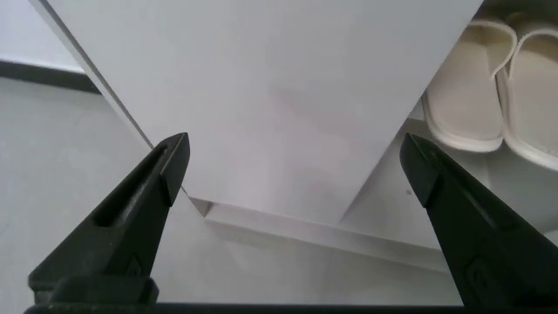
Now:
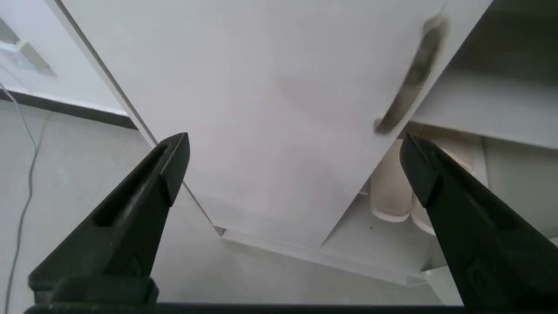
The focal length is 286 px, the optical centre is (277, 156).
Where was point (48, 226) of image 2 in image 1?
out of view
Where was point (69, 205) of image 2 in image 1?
[10, 186]
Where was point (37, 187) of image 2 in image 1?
out of view
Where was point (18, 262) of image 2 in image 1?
out of view
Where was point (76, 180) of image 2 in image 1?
[21, 156]
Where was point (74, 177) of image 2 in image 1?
[19, 152]
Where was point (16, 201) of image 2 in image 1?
out of view
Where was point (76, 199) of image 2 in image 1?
[19, 178]
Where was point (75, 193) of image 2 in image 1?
[19, 171]
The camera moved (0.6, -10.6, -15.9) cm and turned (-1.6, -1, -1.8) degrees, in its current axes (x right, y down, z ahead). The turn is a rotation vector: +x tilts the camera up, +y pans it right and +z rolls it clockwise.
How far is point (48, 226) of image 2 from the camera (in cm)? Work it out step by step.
Same point in image 1: out of view, so can't triangulate
Estimated depth ≈ 76.4 cm
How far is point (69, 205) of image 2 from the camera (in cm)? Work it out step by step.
Same point in image 1: (10, 186)
Lens distortion: small
With the camera's turn undone = (10, 186) rotated by (1.6, 1, 1.8) degrees = (19, 169)
Parallax in x = 19 - 69 = -50 px
Pixels from centre = 19 - 277 = -258 px
Depth = (focal length · move right - pixels from centre · move ahead) / parallax = (286 · 0.6 - (-258) · (-15.9)) / (-50) = (171.6 - 4102.2) / (-50) = -3930.6 / (-50) = 78.6 cm
